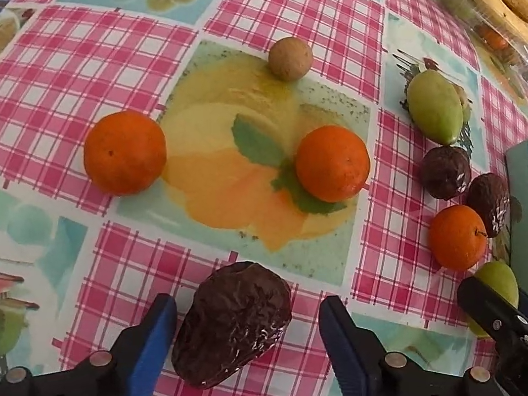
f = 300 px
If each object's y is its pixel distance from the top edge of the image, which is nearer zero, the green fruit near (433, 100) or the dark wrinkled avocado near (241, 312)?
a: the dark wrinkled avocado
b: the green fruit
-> b
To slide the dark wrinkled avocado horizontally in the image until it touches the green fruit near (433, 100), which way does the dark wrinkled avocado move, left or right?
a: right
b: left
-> a
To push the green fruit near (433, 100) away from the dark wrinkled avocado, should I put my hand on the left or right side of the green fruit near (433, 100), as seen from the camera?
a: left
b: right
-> a
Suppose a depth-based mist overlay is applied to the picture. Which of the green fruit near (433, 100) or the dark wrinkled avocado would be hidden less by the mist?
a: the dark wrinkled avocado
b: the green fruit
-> a
